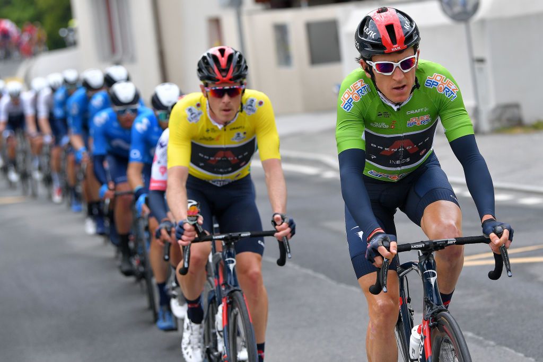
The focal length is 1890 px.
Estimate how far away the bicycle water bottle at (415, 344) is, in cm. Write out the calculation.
Edge pixels: (416, 325), (414, 360)
Physical span ≈ 17.1 cm
Apparent span = sqrt((416 - 414)^2 + (360 - 325)^2) = 35 px
Distance = focal length * physical span / apparent span = 1890 * 17.1 / 35 = 923.4 cm
